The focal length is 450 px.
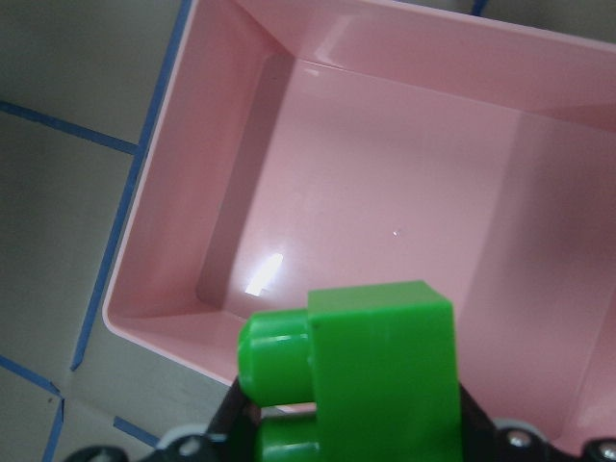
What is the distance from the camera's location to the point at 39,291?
0.439 metres

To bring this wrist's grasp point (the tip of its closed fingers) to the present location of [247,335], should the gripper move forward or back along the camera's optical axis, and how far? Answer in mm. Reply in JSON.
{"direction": "back", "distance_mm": 28}

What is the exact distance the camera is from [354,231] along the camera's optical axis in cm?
36.1

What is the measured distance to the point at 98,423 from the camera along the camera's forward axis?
0.417m

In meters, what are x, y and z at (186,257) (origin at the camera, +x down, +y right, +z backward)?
(0.021, -0.100, -0.363)

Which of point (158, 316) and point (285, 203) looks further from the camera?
point (285, 203)

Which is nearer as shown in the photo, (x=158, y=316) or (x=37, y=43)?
(x=158, y=316)

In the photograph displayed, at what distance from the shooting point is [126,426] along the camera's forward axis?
40.9 centimetres

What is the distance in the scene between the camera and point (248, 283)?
382 millimetres

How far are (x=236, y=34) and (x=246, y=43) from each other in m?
0.019

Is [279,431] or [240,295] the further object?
[240,295]

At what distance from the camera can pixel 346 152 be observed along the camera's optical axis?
1.198 feet

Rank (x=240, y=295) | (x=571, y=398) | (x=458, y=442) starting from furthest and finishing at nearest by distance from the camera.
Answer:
(x=240, y=295), (x=571, y=398), (x=458, y=442)

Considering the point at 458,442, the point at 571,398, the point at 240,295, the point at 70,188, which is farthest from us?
the point at 70,188

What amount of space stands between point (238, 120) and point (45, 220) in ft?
0.740

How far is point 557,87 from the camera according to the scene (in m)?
0.283

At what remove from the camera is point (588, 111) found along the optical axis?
0.301 metres

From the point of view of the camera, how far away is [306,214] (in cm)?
37.2

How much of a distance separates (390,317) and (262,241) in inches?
10.70

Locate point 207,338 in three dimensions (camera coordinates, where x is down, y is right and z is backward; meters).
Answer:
(0.077, -0.074, -0.322)

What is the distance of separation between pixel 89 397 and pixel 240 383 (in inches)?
14.26

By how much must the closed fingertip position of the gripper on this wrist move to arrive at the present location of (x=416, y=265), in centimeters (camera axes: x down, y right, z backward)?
(-3.1, 7.1, -18.8)

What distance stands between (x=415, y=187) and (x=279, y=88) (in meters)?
0.142

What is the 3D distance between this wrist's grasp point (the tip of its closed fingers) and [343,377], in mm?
48

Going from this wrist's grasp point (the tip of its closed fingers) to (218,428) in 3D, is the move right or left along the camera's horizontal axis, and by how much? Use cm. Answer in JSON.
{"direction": "left", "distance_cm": 3.5}

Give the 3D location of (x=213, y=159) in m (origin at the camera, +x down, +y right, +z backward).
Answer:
(-0.057, -0.077, -0.358)

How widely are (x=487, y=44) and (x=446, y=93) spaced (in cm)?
8.6
